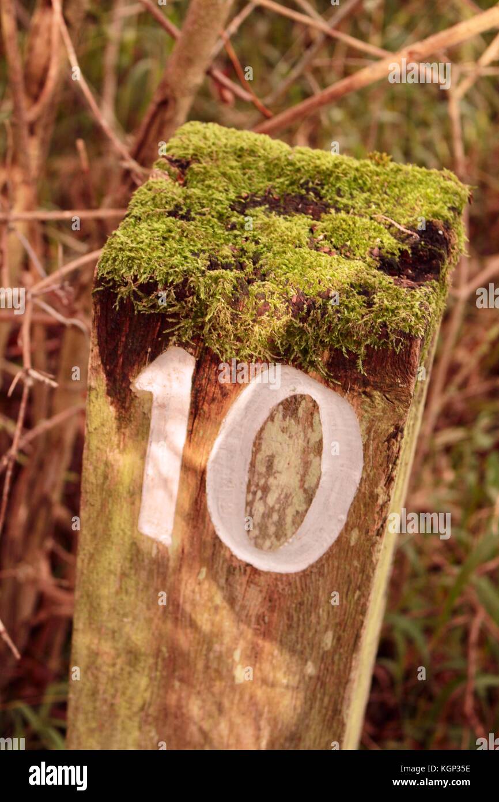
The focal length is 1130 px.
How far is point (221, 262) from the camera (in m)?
0.43
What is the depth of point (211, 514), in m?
0.45
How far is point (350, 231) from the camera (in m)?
0.46
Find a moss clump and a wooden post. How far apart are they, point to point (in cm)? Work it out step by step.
Moss clump: pixel (287, 248), depth ~ 44.1 cm
Wooden post: pixel (250, 441), depth ~ 43.6 cm
Offset in the image plane ~ 7.7 cm
Depth offset = 44.1 - 43.6 = 0.5 cm
Distance = sqrt(offset in the image plane**2 + depth offset**2) = sqrt(7.7**2 + 0.5**2) = 7.7 cm
